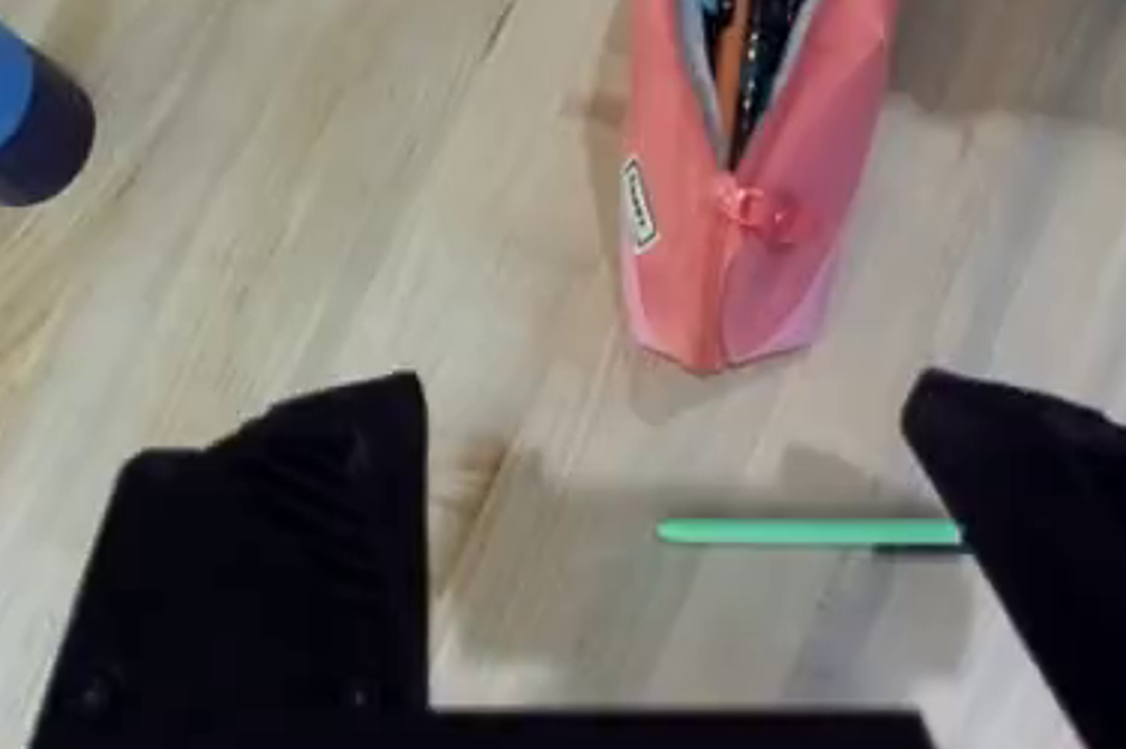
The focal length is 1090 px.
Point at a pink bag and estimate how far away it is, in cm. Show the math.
Position in the image: (732, 229)
Edge pixels: (633, 75), (884, 91)
Size in the image = sqrt((884 - 633)^2 + (91 - 75)^2) = 252 px
True size: about 9.5 cm
Distance = focal length * true size / size in the image = 1090 * 9.5 / 252 = 41.1 cm
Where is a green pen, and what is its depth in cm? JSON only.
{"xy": [923, 534], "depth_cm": 42.2}
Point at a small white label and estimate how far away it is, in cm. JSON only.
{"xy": [645, 235], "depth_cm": 43.1}
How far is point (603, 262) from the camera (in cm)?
48.3
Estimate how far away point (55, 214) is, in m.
0.550
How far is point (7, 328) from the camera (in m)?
0.542
